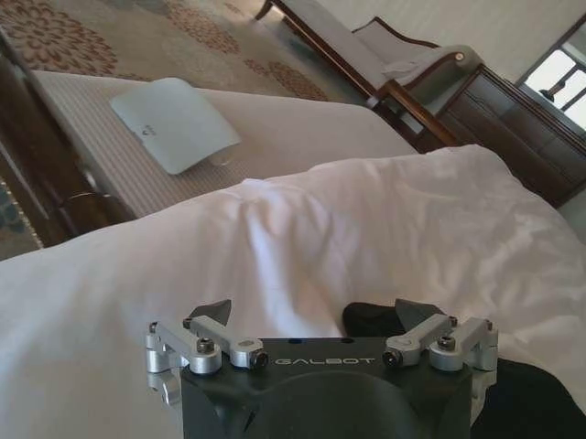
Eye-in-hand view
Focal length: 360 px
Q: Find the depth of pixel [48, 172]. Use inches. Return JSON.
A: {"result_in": 11.9}
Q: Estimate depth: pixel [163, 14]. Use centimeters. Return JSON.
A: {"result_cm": 216.4}
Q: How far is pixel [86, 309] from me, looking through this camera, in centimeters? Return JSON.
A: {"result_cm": 18.0}
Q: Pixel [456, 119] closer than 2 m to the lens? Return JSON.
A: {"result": false}
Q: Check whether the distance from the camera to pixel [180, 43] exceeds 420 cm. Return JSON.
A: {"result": false}
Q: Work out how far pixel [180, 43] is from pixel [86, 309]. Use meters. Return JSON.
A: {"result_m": 2.204}
